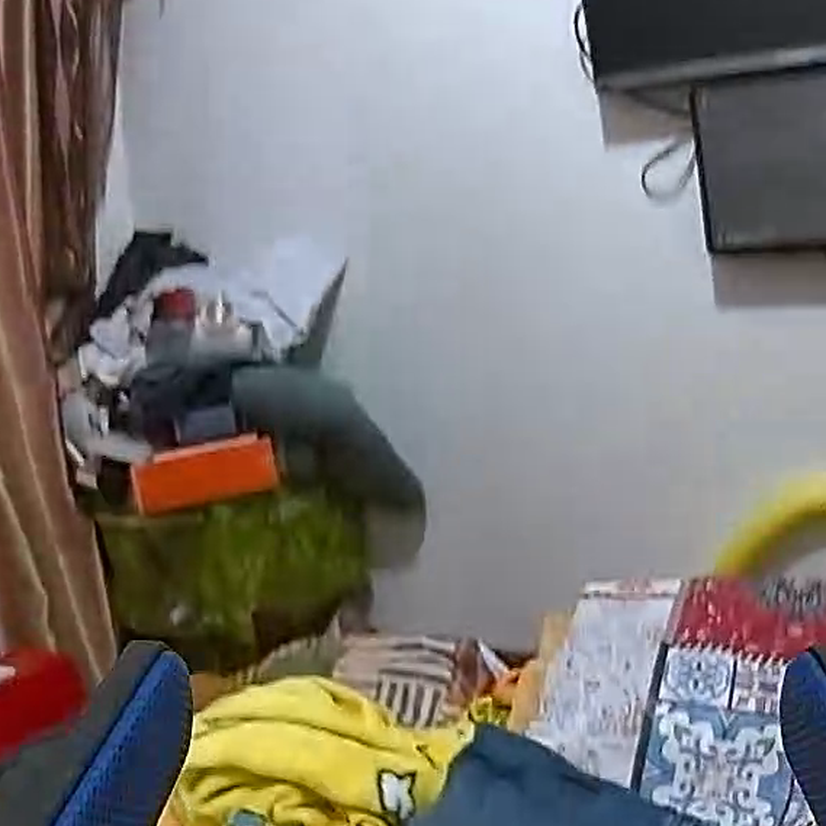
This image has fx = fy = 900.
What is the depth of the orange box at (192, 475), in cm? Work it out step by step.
True span ≈ 27.3 cm
Edges: (134, 488), (275, 459)
Apparent span = sqrt((275 - 134)^2 + (488 - 459)^2) = 144 px
Depth = focal length * true span / apparent span = 900 * 27.3 / 144 = 170.6 cm
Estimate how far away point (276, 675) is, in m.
1.264
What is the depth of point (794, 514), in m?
1.546
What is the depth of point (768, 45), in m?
1.346
